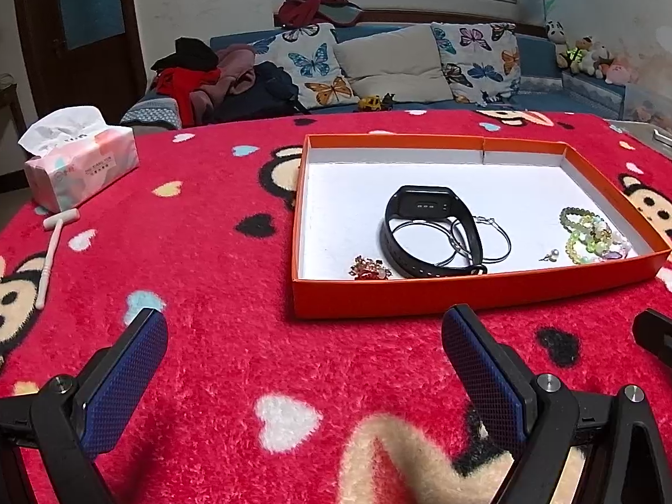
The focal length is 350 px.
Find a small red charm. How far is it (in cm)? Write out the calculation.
Location: (369, 268)
Edge pixels: (349, 268), (387, 267)
Apparent size = sqrt((387 - 349)^2 + (268 - 267)^2) = 38 px
Physical size ≈ 2.5 cm
Depth = focal length * physical size / apparent size = 350 * 2.5 / 38 = 23.0 cm
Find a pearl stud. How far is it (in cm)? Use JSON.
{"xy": [553, 256], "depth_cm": 21.1}
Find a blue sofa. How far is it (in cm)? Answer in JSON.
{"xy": [538, 57], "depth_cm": 177.0}
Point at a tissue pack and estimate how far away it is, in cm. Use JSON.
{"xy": [81, 166], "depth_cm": 30.9}
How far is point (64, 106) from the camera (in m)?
1.954
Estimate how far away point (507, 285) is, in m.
0.169
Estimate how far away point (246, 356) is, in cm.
17.1
